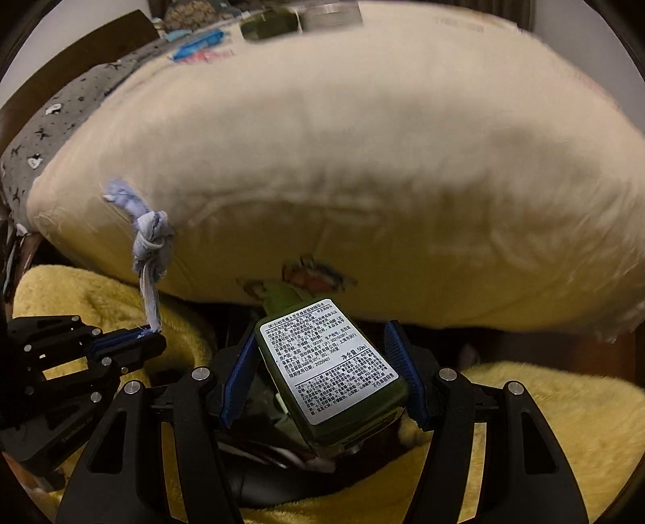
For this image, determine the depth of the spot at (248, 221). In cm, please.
about 13.9 cm
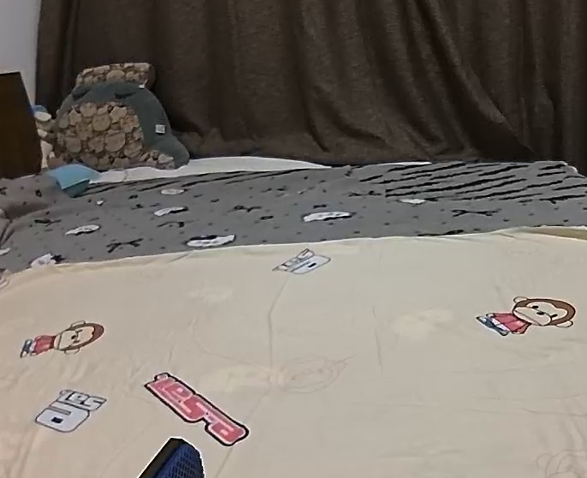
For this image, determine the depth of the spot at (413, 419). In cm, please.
about 40.2 cm
